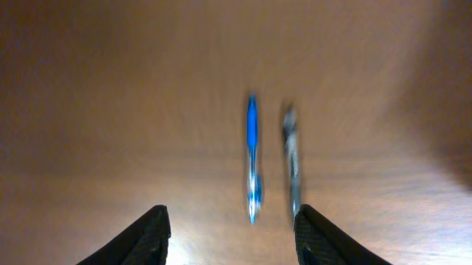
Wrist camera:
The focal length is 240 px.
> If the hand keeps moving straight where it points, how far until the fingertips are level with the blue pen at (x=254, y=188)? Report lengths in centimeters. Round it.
15 centimeters
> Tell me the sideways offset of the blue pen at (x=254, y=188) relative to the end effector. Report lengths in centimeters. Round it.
2 centimeters to the right
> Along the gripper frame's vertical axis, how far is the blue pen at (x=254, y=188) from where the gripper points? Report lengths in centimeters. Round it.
10 centimeters down
